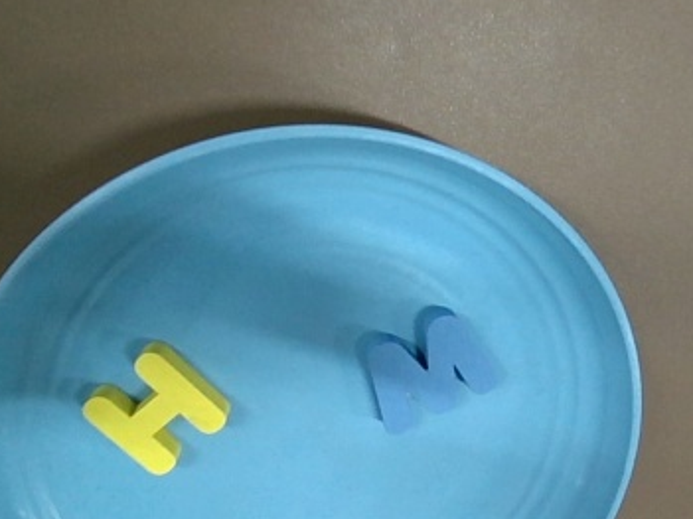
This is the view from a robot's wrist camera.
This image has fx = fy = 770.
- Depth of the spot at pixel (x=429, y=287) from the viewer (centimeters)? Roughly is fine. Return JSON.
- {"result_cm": 23}
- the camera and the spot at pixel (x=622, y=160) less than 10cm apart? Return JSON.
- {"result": false}
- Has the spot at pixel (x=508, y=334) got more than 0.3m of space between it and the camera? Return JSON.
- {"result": false}
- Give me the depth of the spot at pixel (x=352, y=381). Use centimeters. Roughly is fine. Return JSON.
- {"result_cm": 24}
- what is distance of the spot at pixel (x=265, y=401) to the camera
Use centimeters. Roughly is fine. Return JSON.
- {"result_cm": 24}
